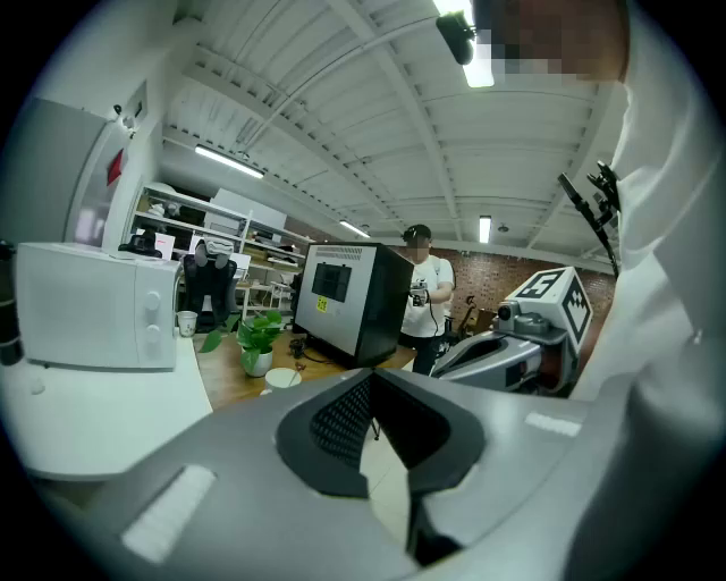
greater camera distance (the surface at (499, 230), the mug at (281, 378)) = the surface at (499, 230)
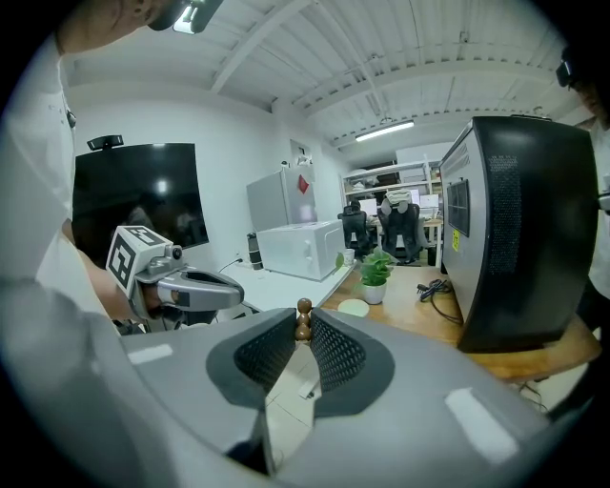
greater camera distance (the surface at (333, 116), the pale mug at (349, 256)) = the surface at (333, 116)
